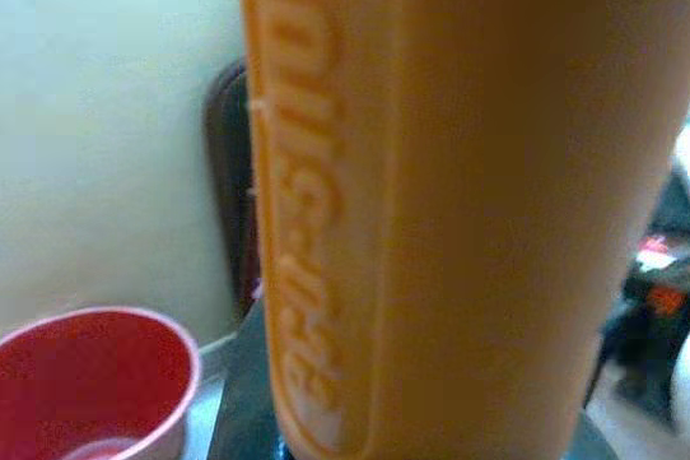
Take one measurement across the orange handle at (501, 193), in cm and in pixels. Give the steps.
Real size ≈ 4.1 cm
Edges: (257, 193), (658, 193)
Size in pixels = 658 - 257 = 401 px
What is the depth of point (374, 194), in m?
0.049
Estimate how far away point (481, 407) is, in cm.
5.6
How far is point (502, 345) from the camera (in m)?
0.053
